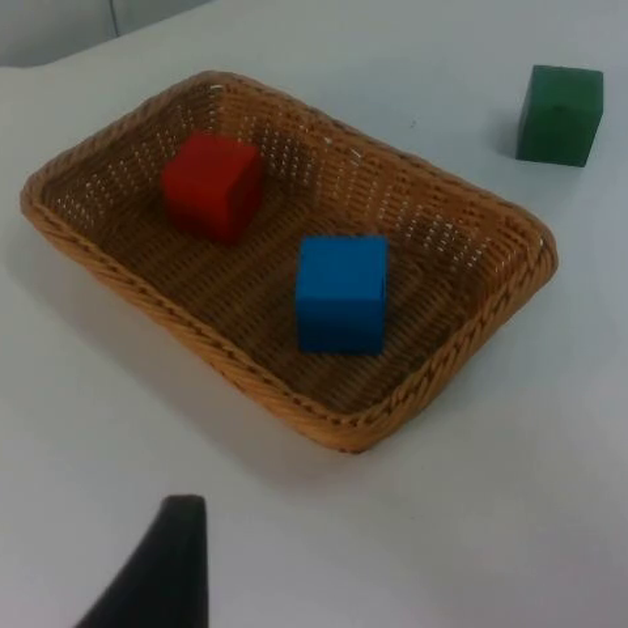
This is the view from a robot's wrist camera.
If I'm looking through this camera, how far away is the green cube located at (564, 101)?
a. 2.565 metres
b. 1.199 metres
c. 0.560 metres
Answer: c
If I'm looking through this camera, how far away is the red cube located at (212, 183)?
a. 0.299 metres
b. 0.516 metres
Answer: b
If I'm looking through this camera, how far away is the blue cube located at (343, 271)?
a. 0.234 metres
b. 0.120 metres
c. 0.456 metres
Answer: c
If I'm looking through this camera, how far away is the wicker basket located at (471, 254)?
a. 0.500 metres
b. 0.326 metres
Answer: a
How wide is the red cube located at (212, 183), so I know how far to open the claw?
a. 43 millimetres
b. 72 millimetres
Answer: b
